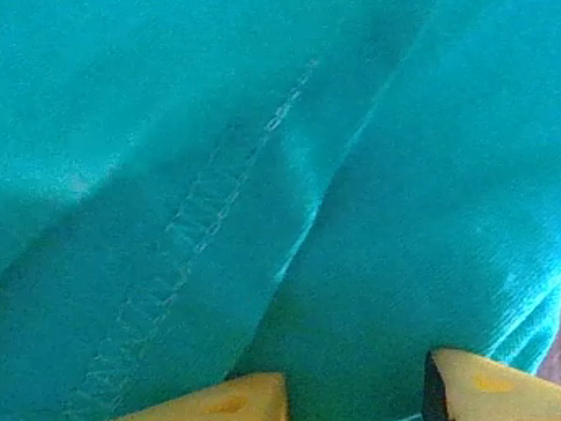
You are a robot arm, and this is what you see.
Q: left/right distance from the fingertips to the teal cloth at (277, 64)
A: Left by 1.1 centimeters
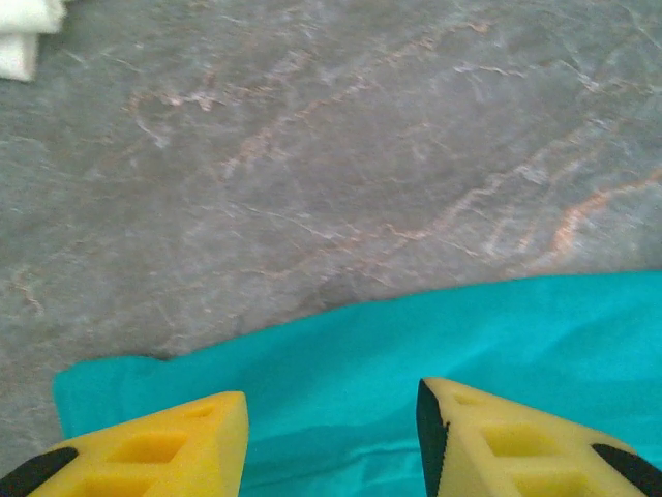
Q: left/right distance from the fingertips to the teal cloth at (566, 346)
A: Right by 9.1 centimeters
